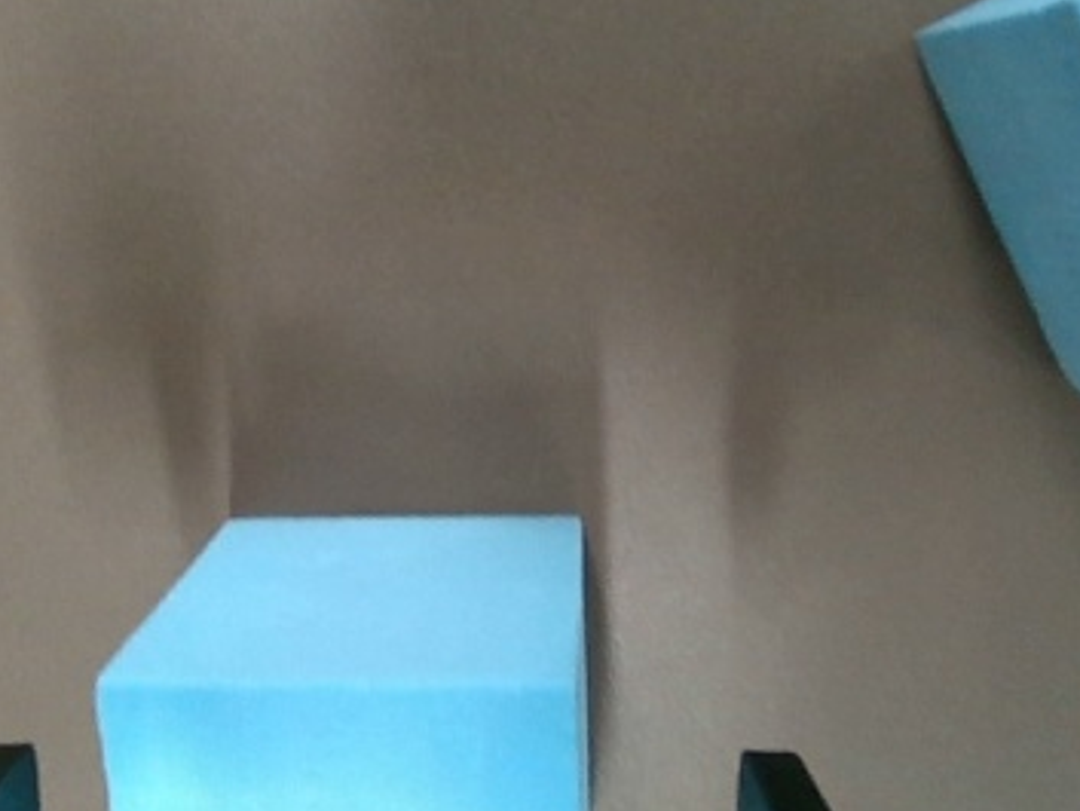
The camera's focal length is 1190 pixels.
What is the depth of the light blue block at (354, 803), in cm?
15.3
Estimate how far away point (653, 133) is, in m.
0.183
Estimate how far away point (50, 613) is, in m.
0.212
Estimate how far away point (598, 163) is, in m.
0.185
